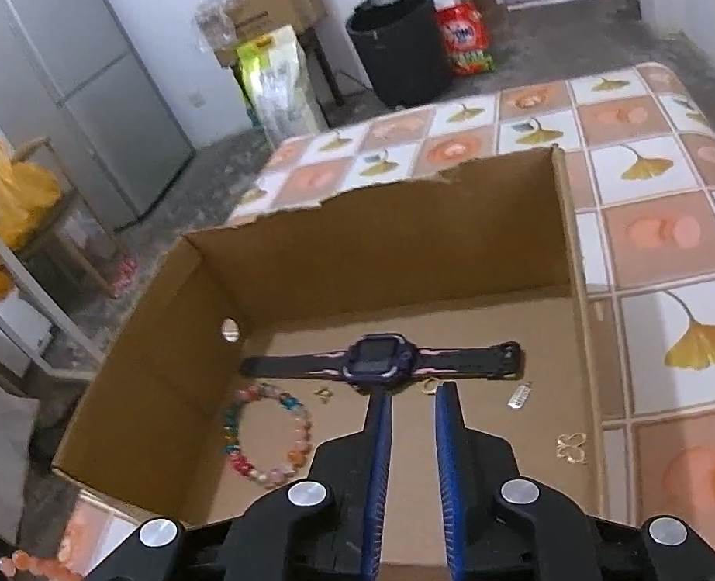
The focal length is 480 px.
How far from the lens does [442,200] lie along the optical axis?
0.275m

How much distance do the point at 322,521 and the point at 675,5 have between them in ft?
7.349

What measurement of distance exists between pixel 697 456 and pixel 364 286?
0.798ft

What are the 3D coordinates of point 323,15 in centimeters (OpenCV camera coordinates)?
(-18.1, -122.3, 186.6)

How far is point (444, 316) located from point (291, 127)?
1.649 m

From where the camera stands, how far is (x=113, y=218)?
2108mm

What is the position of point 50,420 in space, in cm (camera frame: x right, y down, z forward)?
(-104.5, 42.9, 131.4)

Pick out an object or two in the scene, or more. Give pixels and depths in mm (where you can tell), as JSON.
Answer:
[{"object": "multicoloured bracelet", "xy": [264, 434]}, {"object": "purple watch", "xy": [379, 356], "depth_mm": 310}]

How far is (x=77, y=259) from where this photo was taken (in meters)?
1.740

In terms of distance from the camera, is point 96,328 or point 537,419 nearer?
point 537,419

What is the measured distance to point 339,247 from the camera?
0.320m

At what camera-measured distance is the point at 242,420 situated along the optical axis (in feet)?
1.133

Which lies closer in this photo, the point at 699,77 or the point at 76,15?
the point at 699,77

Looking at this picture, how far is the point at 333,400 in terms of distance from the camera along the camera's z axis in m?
0.320

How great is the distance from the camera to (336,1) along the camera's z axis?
6.113 feet

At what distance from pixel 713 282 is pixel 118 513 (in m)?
0.478

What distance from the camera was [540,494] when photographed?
71mm

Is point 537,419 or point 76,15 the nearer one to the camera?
point 537,419
